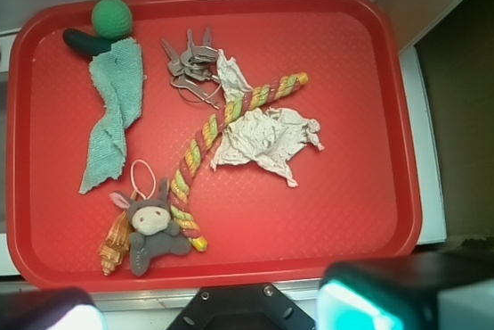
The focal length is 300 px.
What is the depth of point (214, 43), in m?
0.305
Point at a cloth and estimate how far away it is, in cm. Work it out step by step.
Position in the image: (112, 116)
Opposite edges: (108, 178), (119, 40)
Size in pixels = √((119 − 108)² + (178 − 40)²) = 138 px
Actual size ≈ 14.1 cm
Distance from the camera = focal length × actual size / size in pixels = 300 × 14.1 / 138 = 30.7 cm
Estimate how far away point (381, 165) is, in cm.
29.6
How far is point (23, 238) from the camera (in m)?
0.281
